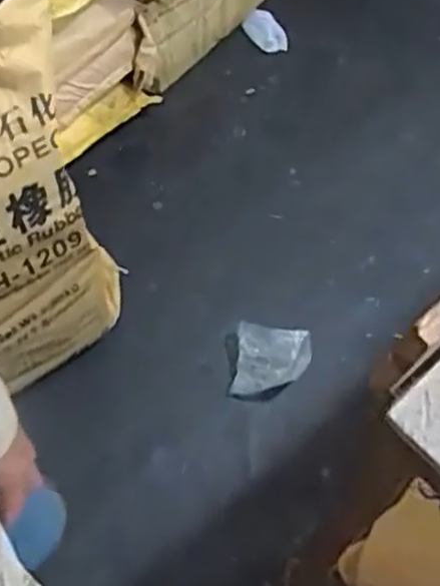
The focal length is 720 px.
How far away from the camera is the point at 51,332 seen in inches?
47.80

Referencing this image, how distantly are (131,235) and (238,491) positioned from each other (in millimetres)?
555

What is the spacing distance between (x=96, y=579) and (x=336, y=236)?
2.598ft

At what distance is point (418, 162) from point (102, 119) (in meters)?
0.724

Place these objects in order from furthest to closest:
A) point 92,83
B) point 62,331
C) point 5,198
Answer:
point 92,83 → point 62,331 → point 5,198

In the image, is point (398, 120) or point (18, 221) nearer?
point (18, 221)

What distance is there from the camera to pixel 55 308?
1185 mm

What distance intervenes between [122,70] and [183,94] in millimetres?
235

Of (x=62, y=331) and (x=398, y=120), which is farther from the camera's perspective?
(x=398, y=120)

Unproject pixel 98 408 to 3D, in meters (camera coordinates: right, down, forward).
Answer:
(-0.215, 0.199, 1.291)

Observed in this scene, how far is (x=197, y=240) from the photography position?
1.521 metres

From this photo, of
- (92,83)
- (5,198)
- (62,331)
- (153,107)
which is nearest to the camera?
(5,198)

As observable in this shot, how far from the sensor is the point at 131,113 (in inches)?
63.05

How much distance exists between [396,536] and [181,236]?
2.316 feet

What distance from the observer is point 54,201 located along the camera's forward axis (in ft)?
3.267

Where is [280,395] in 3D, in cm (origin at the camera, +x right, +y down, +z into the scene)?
(10.5, 17.8, 133.6)

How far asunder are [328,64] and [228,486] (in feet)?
3.515

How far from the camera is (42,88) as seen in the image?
887 millimetres

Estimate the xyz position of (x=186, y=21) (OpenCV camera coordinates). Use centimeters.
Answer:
(-7.5, -63.1, 159.8)

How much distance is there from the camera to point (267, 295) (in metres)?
1.461

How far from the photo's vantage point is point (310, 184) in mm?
1587

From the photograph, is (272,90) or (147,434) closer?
(147,434)

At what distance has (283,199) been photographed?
1.567 metres
